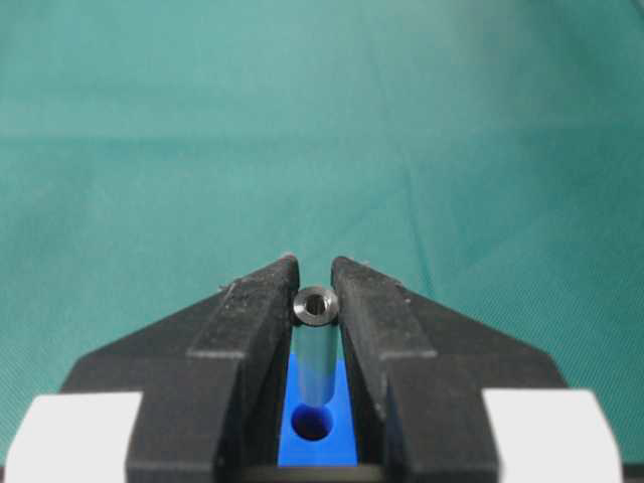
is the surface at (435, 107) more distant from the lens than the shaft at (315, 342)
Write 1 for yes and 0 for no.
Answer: 1
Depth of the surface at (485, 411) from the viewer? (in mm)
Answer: 78 mm
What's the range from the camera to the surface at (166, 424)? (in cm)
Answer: 7.7 cm
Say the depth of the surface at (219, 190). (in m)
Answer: 0.329 m
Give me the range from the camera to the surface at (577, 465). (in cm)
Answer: 6.7 cm
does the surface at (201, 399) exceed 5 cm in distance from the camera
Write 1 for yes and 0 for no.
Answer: 1
